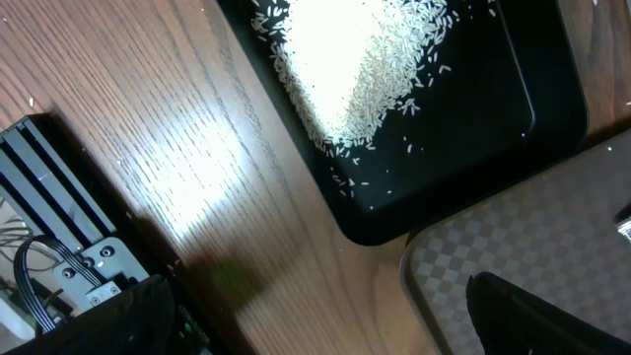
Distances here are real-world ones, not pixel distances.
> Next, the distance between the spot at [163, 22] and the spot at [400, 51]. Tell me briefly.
That's roughly 0.175 m.
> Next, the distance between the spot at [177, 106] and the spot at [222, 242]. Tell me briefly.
Best guess: 0.118 m.
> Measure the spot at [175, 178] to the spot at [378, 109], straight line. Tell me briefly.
About 0.172 m.
